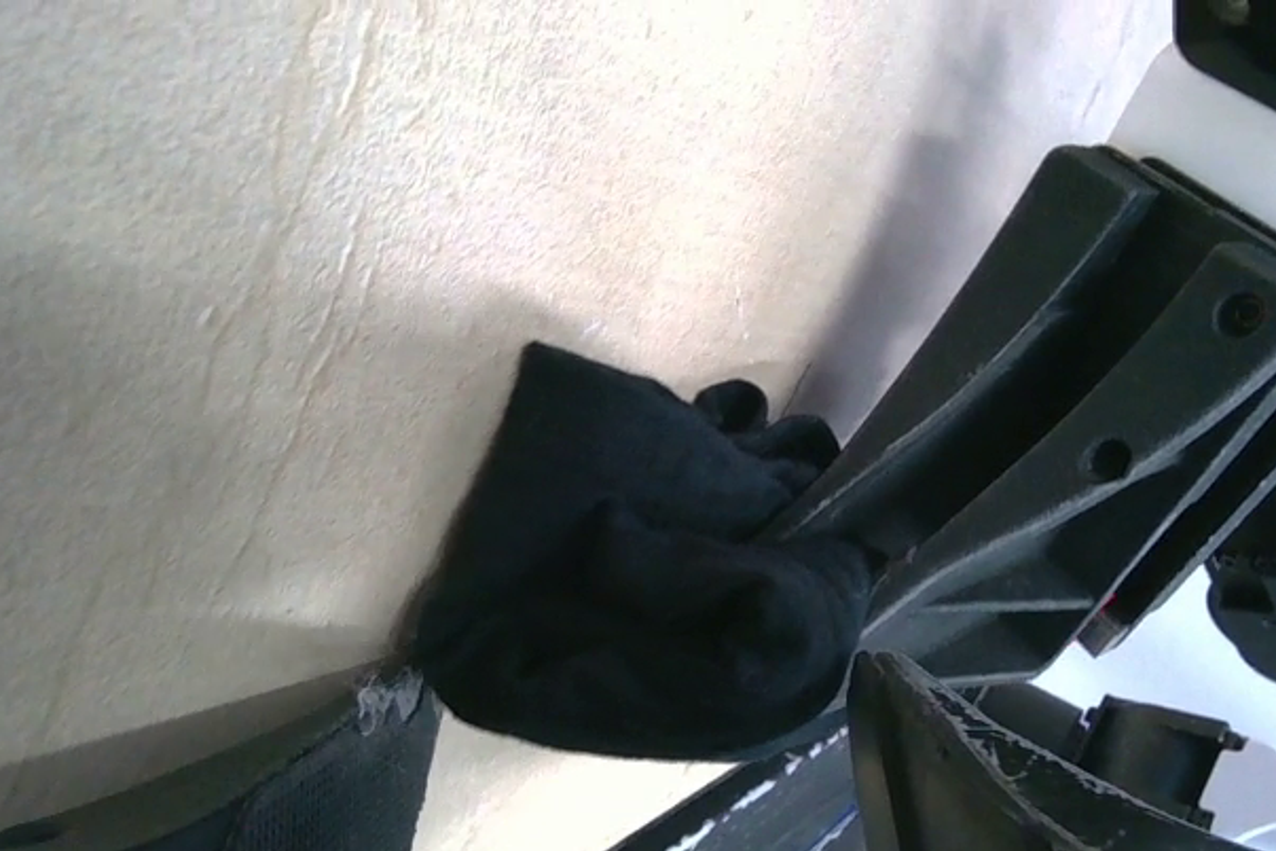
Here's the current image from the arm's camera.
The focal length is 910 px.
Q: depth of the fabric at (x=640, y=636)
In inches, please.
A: Roughly 5.8 inches
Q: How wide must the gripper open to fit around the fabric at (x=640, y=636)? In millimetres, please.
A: Roughly 72 millimetres
